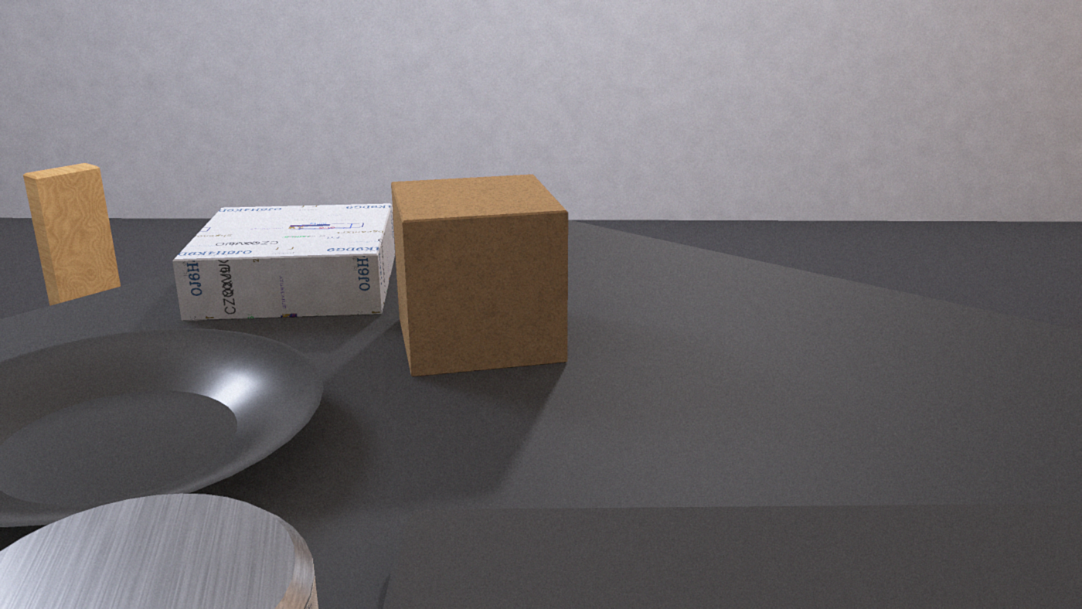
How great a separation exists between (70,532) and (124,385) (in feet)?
0.517

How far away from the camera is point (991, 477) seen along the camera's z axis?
12.87 inches

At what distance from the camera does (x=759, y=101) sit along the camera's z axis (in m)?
3.514

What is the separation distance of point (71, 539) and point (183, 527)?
0.088ft

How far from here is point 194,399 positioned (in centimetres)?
37.7

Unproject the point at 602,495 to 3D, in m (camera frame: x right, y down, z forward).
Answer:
(0.021, 0.065, 0.317)

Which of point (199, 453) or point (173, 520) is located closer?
point (173, 520)

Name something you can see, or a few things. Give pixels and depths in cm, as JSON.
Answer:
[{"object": "box", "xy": [481, 273], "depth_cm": 39.4}]

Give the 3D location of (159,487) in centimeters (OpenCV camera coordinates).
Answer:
(-12.9, 6.2, 31.6)

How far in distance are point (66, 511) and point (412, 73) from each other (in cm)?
337.7

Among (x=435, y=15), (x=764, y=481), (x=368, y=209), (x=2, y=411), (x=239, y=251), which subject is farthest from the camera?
(x=435, y=15)

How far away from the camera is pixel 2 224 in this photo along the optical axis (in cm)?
367.3

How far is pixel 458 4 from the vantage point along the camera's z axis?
3421 millimetres

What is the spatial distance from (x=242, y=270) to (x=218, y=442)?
13.7 cm

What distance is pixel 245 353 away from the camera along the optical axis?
1.292 feet

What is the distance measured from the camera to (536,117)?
11.680ft

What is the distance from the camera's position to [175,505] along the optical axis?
250mm

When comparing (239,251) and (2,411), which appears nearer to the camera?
(2,411)
